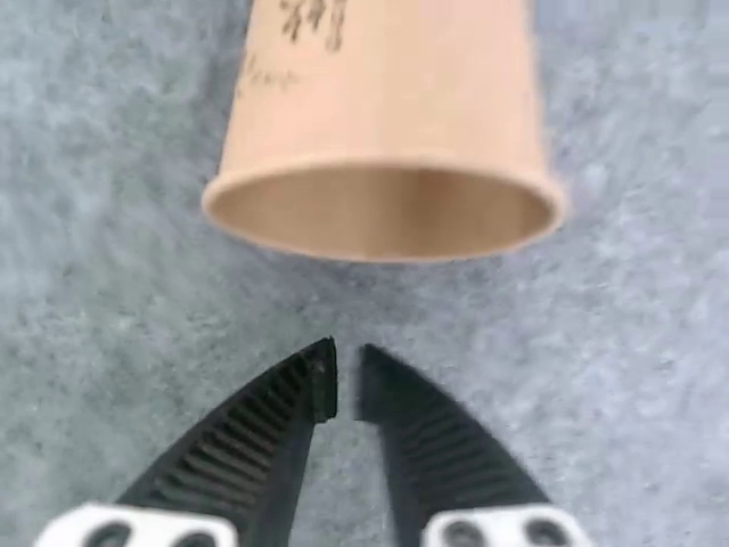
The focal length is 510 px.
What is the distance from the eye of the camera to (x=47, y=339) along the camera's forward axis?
13.0 centimetres

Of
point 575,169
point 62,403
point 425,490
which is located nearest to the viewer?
point 425,490

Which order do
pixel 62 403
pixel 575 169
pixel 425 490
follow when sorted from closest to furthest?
1. pixel 425 490
2. pixel 62 403
3. pixel 575 169

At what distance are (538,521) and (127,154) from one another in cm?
12.8

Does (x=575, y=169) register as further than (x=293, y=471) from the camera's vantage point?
Yes

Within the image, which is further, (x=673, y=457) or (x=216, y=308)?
(x=673, y=457)

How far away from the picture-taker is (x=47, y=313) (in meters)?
0.130

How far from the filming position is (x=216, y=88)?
14.3 centimetres

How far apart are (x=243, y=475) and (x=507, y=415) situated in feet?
0.319

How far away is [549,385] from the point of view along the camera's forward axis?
16.4 cm

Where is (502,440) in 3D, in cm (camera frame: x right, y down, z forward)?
(4.0, 5.1, 15.9)

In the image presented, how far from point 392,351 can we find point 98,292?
0.081 metres

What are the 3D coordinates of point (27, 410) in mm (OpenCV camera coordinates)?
(-87, 34, 128)

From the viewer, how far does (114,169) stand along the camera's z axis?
0.446ft

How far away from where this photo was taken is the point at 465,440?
0.096 m

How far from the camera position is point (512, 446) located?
0.160 meters

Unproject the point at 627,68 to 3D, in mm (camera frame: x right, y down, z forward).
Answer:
(86, -70, 176)

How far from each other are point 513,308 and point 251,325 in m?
0.081

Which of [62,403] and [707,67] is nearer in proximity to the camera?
[62,403]

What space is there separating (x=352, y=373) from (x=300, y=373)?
0.035 m

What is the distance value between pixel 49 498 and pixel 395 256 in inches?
4.20

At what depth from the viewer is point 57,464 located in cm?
12.9

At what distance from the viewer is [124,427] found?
133mm
